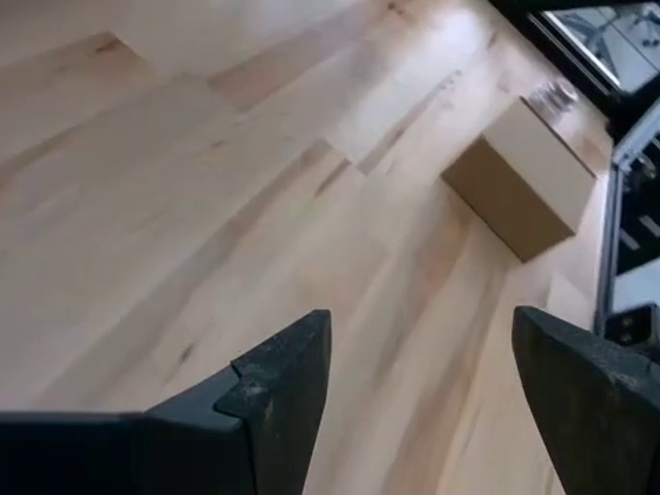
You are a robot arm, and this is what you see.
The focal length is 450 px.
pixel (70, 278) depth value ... 20.3 cm
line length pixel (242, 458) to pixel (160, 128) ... 23.8 cm
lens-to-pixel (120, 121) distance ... 25.1 cm
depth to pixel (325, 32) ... 38.2 cm
